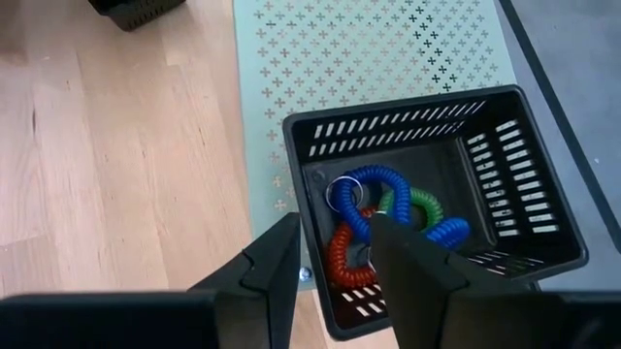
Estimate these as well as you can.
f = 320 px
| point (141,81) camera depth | 36.4 cm. |
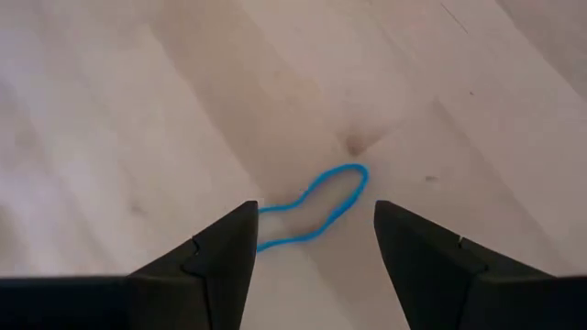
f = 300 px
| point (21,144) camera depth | 17.8 cm. |
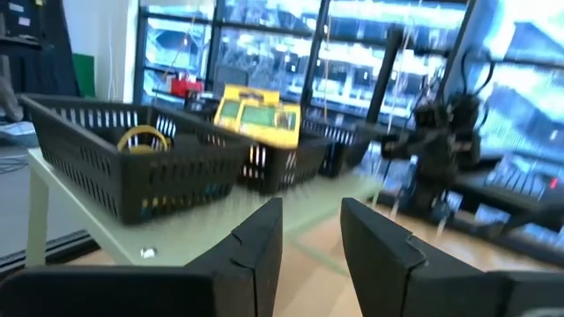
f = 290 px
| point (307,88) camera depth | 354.1 cm. |
